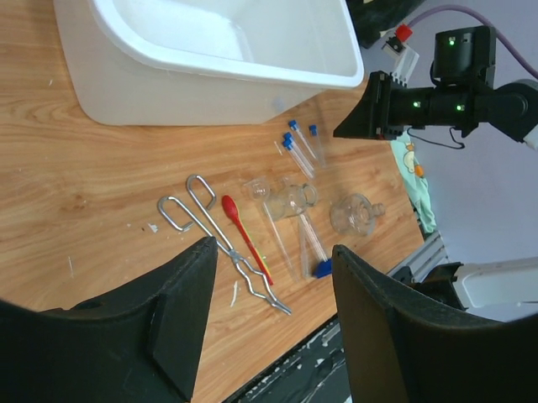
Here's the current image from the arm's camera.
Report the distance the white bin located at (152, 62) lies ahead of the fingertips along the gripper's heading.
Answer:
~15.0 centimeters
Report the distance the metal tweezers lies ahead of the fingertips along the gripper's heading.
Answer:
~15.7 centimeters
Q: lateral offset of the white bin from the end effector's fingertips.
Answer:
left 9.2 centimeters
